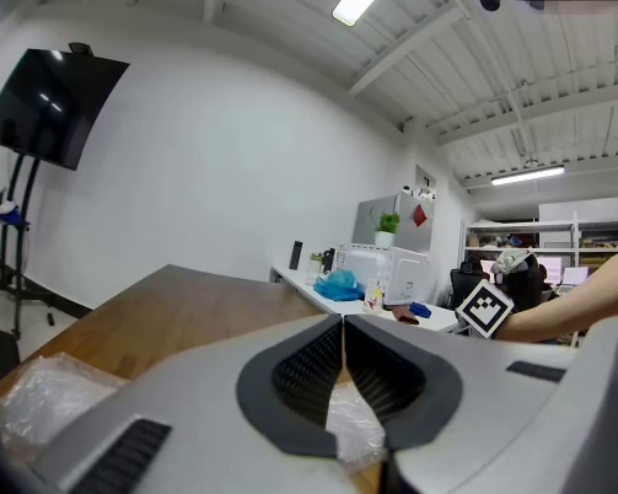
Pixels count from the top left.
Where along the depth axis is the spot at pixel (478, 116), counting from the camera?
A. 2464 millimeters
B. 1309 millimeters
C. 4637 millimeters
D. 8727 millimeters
B
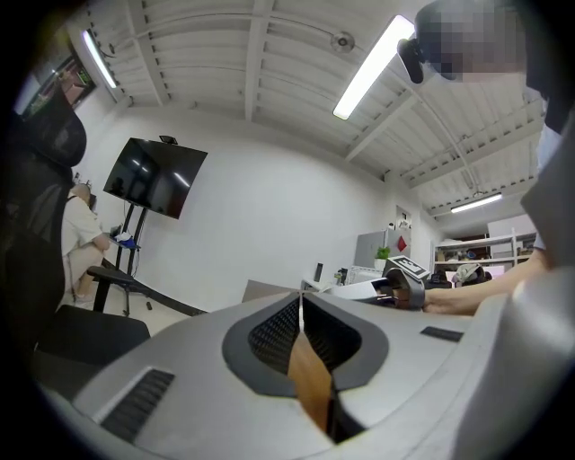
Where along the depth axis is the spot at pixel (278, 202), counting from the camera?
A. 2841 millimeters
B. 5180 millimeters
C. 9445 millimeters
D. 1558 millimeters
D
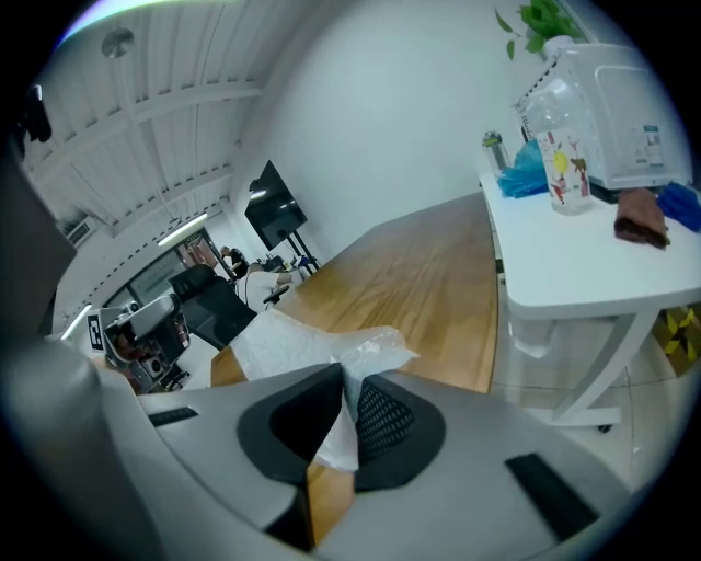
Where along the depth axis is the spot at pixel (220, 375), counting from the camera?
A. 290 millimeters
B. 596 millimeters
A
